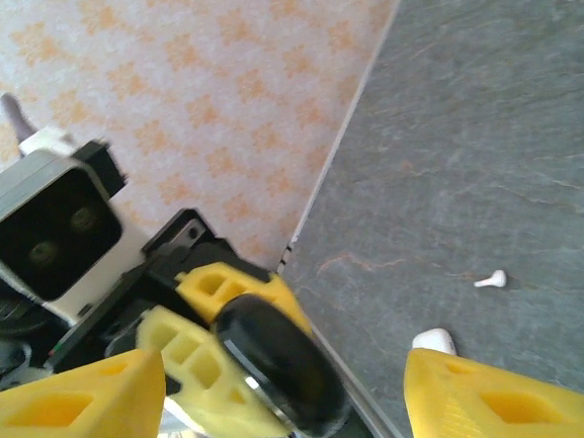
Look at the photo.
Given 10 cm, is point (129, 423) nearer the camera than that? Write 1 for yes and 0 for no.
1

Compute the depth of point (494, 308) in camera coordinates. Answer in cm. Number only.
39.2

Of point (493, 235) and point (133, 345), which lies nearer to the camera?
point (133, 345)

